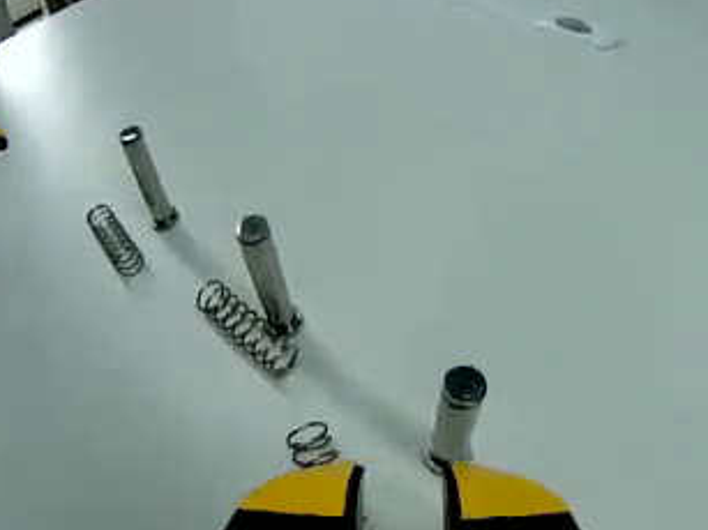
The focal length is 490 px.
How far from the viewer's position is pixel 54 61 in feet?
1.45

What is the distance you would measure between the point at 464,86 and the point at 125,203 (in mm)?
237

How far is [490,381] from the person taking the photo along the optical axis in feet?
0.58

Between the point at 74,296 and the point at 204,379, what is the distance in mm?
92

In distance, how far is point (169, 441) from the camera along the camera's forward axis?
0.555ft

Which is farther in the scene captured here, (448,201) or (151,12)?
(151,12)

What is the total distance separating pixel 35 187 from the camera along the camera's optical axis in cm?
28.4

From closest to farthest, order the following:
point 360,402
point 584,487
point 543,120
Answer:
point 584,487
point 360,402
point 543,120

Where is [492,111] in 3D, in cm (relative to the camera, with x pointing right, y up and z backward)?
(8.9, 10.0, -29.6)

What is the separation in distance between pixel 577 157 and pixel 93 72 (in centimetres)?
42.7

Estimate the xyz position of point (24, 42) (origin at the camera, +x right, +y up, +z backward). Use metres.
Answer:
(-0.480, 0.301, -0.521)

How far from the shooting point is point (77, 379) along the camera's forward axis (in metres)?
0.19

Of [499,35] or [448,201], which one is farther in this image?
[499,35]

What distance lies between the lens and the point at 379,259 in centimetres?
22.1

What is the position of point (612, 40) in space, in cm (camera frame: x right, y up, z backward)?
(24.2, 21.4, -37.9)

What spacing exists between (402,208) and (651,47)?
34.5 cm

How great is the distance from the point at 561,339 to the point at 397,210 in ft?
0.34

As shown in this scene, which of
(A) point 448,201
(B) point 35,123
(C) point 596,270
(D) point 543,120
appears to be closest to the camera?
(C) point 596,270

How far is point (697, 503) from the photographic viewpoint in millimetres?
130

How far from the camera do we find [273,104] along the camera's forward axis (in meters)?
0.32

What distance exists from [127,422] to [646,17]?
0.60 m

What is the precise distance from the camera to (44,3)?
107.28 inches

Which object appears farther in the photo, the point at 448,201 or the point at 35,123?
the point at 35,123
